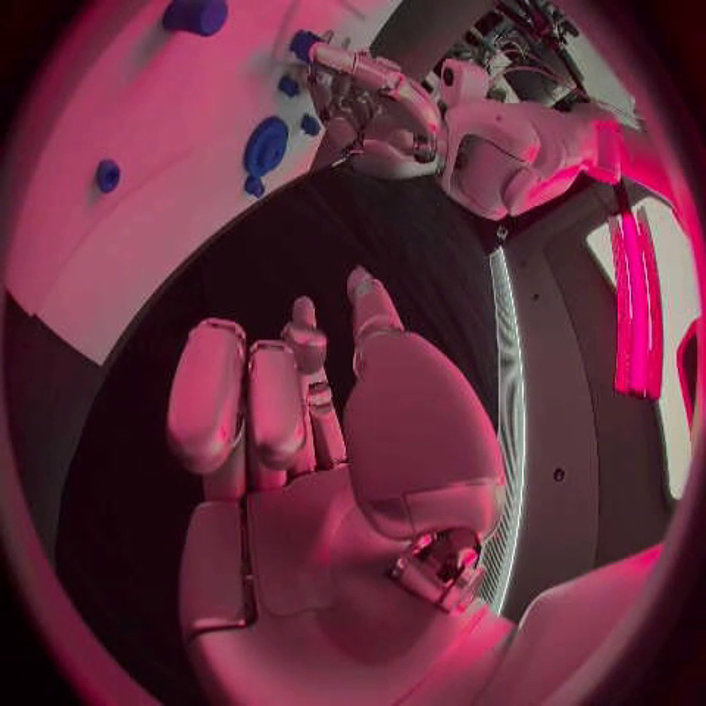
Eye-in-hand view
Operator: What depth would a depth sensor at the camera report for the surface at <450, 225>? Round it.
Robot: Depth: 160 cm.
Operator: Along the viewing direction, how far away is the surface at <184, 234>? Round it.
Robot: Looks like 15 cm.
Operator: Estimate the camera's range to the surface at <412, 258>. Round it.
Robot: That's 107 cm.
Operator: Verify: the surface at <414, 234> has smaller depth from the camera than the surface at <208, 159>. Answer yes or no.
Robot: no
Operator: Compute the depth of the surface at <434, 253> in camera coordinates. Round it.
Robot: 124 cm, roughly.
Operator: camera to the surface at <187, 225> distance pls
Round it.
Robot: Roughly 15 cm.
